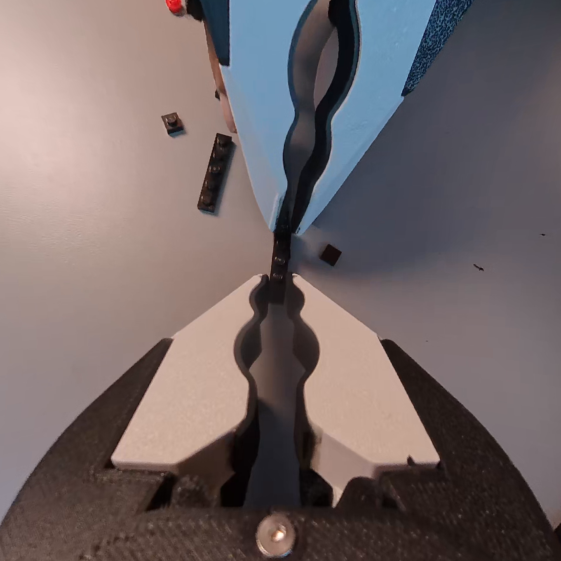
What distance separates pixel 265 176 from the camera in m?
0.130

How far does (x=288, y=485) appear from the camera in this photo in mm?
140

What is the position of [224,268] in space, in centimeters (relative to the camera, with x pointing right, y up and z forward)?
(-2.6, 0.5, 15.9)

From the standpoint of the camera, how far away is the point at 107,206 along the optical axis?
15.9 cm

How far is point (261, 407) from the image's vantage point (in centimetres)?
14.6

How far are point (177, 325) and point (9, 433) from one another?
0.079m

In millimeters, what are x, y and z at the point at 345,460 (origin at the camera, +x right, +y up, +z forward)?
(13, -36, 63)

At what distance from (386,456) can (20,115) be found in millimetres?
208

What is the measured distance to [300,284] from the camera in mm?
122

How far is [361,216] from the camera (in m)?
0.176

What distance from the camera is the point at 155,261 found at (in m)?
0.156

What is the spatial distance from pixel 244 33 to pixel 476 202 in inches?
5.82

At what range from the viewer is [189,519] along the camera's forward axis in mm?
48

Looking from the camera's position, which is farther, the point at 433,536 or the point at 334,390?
the point at 334,390

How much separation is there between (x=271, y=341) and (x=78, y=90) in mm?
154
